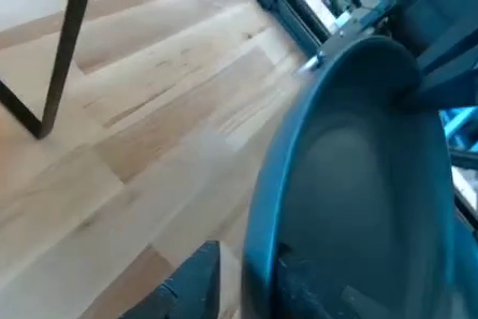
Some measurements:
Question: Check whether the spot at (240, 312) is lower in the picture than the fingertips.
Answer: Yes.

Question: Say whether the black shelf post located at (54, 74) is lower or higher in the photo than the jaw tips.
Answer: In the photo, the black shelf post located at (54, 74) appears higher than the jaw tips.

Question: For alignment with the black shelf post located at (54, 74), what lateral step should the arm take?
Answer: Around 9.8 centimetres to the left.

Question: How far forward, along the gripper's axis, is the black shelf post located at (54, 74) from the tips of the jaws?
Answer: 10.1 centimetres more.

